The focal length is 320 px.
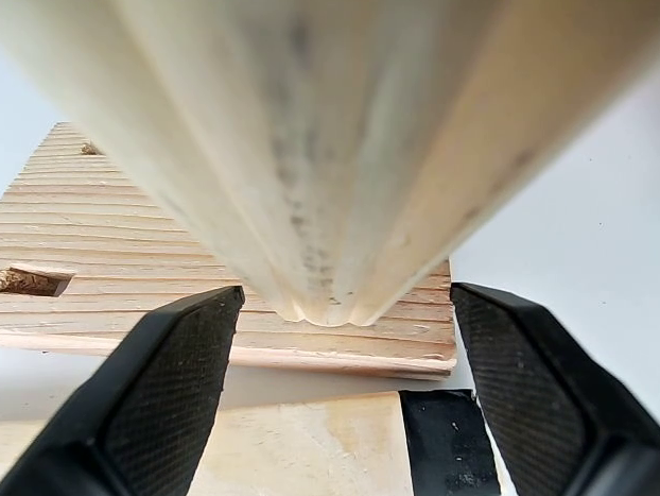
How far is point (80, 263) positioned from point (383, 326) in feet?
0.399

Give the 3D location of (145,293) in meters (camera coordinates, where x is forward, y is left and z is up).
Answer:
(0.120, 0.068, -0.017)

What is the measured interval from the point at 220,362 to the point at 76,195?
0.401ft

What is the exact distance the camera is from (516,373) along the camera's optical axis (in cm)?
6.5

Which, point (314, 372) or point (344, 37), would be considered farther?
point (314, 372)

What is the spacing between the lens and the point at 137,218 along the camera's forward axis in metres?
0.142

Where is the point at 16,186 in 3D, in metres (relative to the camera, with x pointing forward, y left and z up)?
(0.156, 0.148, 0.029)

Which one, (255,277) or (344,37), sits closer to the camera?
(344,37)

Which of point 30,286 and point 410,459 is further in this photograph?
point 30,286

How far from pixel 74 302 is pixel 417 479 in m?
0.137

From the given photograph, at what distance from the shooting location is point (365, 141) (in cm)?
5.3

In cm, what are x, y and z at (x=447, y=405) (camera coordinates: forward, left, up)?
(11.0, -4.1, -5.6)

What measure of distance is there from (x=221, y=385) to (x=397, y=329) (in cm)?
6.2

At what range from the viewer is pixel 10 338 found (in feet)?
0.405

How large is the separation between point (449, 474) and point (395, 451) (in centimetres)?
1.9

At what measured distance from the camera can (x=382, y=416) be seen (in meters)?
0.108

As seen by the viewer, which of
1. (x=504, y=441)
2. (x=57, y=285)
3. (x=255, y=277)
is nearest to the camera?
(x=504, y=441)

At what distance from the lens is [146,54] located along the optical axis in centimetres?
5.9

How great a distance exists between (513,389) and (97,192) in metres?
0.177

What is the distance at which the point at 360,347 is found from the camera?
117 millimetres

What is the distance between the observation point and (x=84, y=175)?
0.520 feet

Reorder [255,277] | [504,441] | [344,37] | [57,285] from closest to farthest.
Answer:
[344,37] → [504,441] → [255,277] → [57,285]

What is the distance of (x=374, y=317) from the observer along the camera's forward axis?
11.7 cm
